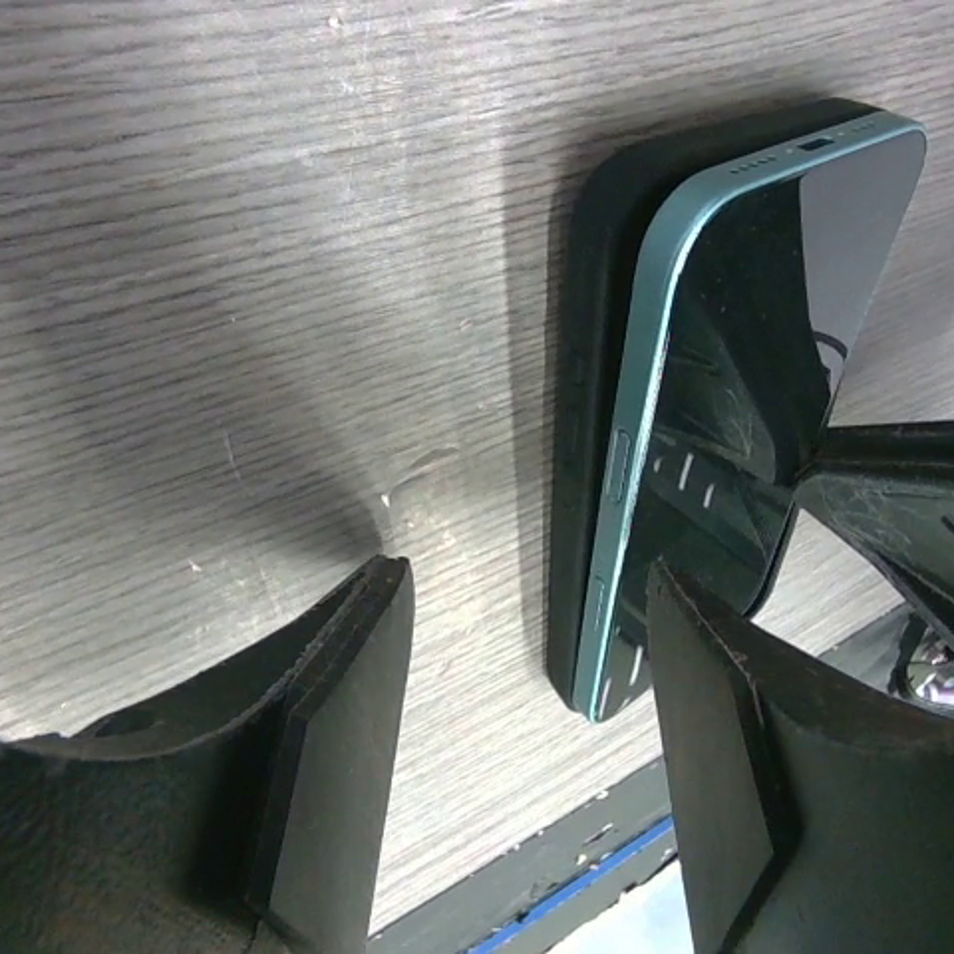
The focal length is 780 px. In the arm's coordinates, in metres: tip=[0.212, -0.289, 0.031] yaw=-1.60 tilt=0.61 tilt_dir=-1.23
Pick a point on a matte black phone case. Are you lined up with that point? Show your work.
Matte black phone case: pixel (619, 199)
Going straight down, the gripper lands at: (476, 521)
Gap right in the image ≈ 0.019 m
Gap up in the image ≈ 0.068 m
Image right, in the arm's axes = (cos(yaw), sin(yaw)) = (cos(-1.60), sin(-1.60)) = (-0.029, -1.000)
Image up, in the arm's axes = (-sin(yaw), cos(yaw)) = (1.000, -0.029)
Move = gap right · image right + gap up · image up = 0.019 · (-0.029, -1.000) + 0.068 · (1.000, -0.029) = (0.067, -0.021) m
Goal = tip + move = (0.212, -0.289) + (0.067, -0.021) = (0.279, -0.310) m
Length of the move = √(0.067² + (-0.021)²) = 0.070 m
Lined up (within 0.02 m)? 0.070 ≥ 0.02, so no
